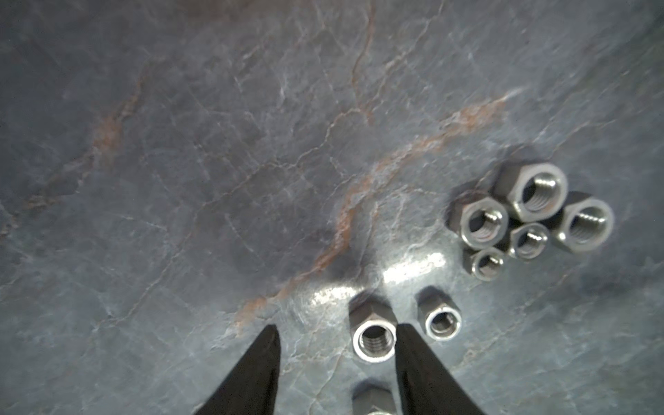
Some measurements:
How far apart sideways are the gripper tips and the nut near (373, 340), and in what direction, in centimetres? Close to 2.0 cm right.
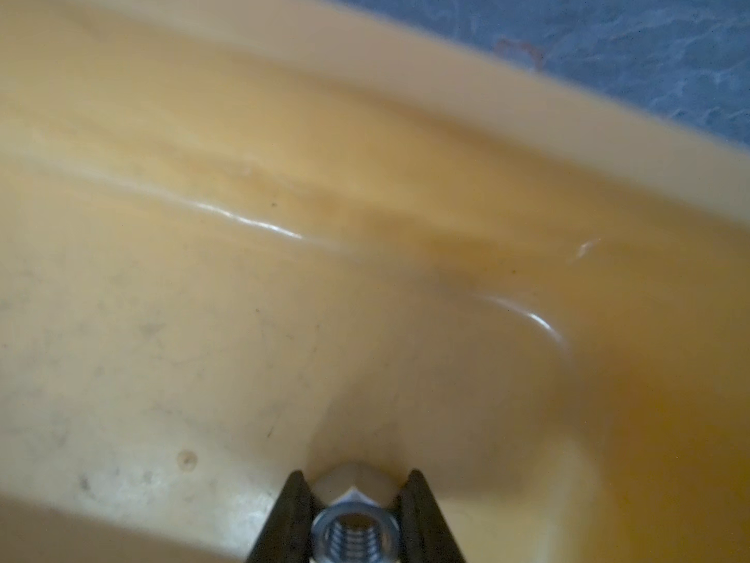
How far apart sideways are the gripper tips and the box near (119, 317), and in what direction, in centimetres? Close to 6.1 cm left.
